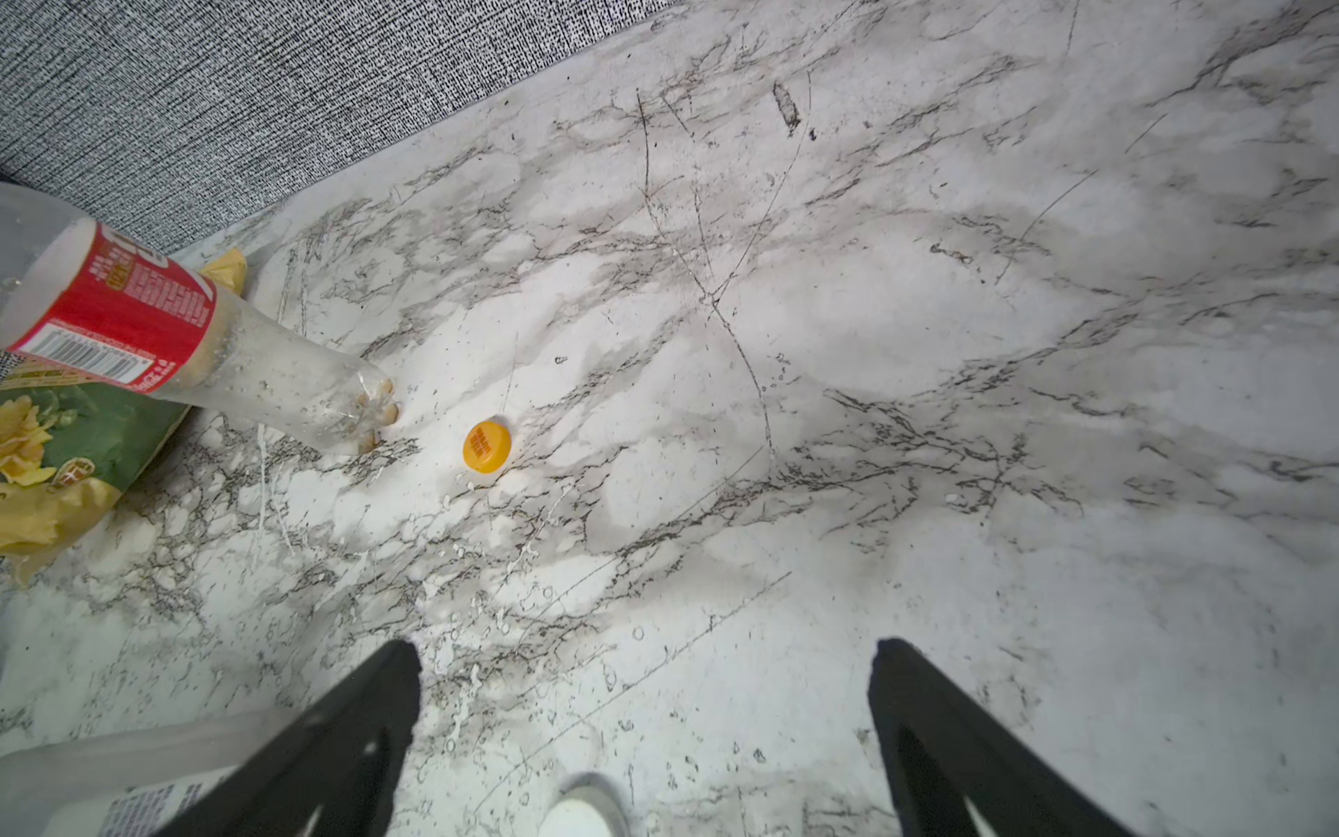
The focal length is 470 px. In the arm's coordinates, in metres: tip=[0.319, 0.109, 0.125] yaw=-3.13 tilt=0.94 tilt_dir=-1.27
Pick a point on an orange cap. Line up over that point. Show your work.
Orange cap: at (485, 448)
Spot straight below the gripper: (757, 654)
Offset right in the image: about -0.150 m
Offset up in the image: about 0.100 m
Image right, in the arm's axes = (cos(yaw), sin(yaw)) = (cos(-3.13), sin(-3.13)) = (-1.000, -0.012)
Image up, in the arm's axes = (-sin(yaw), cos(yaw)) = (0.012, -1.000)
Move = offset right * image right + offset up * image up = -0.150 * (-1.000, -0.012) + 0.100 * (0.012, -1.000) = (0.151, -0.098) m
New position = tip + move = (0.319, 0.109) + (0.151, -0.098) = (0.470, 0.011) m
Length of the move = sqrt(0.151^2 + (-0.098)^2) = 0.180 m
Lined up already (within 0.02 m)? 0.180 >= 0.02, so no
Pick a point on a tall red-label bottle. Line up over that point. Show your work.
Tall red-label bottle: at (145, 327)
Spot straight below the gripper: (757, 654)
Offset right in the image: about -0.237 m
Offset up in the image: about 0.119 m
Image right, in the arm's axes = (cos(yaw), sin(yaw)) = (cos(-3.13), sin(-3.13)) = (-1.000, -0.012)
Image up, in the arm's axes = (-sin(yaw), cos(yaw)) = (0.012, -1.000)
Move = offset right * image right + offset up * image up = -0.237 * (-1.000, -0.012) + 0.119 * (0.012, -1.000) = (0.238, -0.116) m
New position = tip + move = (0.319, 0.109) + (0.238, -0.116) = (0.557, -0.007) m
Length of the move = sqrt(0.238^2 + (-0.116)^2) = 0.265 m
Lined up already (within 0.02 m)? 0.265 >= 0.02, so no
